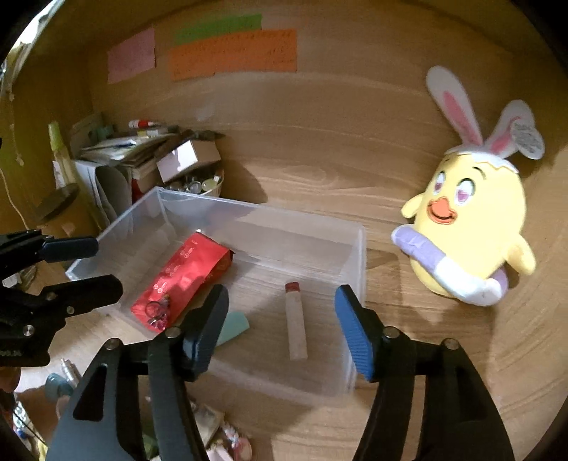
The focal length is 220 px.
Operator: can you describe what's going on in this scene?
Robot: a clear plastic bin sits on a wooden surface with a few small items inside, and black gripper fingers reach in from the edges of the view. a yellow chick plush with bunny ears is off to the right, and there's a pile of odds and ends behind the bin on the left. some colored paper notes are stuck up at the top.
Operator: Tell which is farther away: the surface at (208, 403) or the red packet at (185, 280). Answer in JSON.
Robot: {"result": "red packet at (185, 280)"}
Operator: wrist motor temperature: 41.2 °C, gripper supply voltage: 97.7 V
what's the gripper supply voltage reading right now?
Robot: the gripper supply voltage is reading 97.7 V.
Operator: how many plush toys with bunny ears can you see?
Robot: just one
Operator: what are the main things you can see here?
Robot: a clear bin, a red packet, a slim tube with a red cap, a chick plush, sticky notes, black gripper fingers
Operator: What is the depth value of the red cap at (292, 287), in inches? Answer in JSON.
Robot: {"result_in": 8.7}
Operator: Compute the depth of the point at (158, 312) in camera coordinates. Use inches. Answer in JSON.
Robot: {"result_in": 7.5}
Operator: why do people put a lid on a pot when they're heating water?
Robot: it keeps the heat and steam in so the water boils faster.
